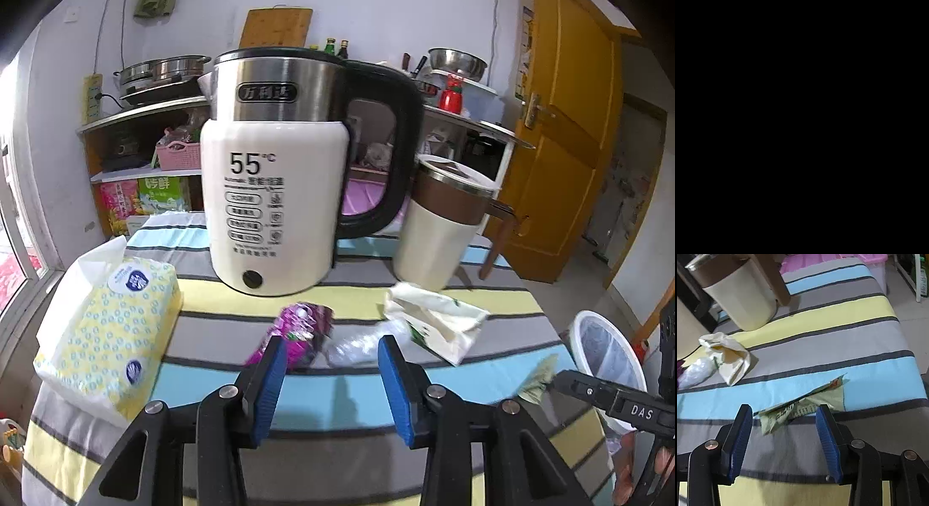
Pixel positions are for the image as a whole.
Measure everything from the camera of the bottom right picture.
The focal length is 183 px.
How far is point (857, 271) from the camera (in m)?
0.26
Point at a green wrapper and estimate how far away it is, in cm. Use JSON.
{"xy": [805, 405], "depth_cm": 14.7}
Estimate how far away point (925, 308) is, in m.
0.72
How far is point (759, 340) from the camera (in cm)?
25.1
